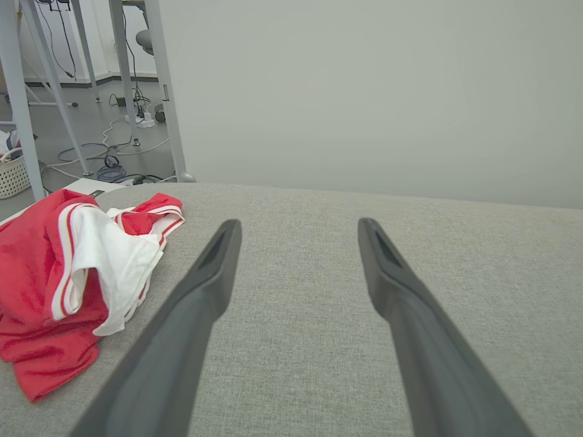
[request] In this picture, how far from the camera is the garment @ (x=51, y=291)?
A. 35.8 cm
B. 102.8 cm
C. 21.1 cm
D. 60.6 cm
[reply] C.
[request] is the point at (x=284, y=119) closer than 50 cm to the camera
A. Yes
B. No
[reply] B.
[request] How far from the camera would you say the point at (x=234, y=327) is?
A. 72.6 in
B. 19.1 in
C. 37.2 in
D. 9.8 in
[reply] D.
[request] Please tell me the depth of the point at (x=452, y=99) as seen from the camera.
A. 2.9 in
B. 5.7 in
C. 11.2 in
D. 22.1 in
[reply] D.
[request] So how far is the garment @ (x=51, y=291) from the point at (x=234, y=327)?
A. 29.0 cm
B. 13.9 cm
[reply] B.
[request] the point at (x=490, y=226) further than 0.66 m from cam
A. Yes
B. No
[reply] B.
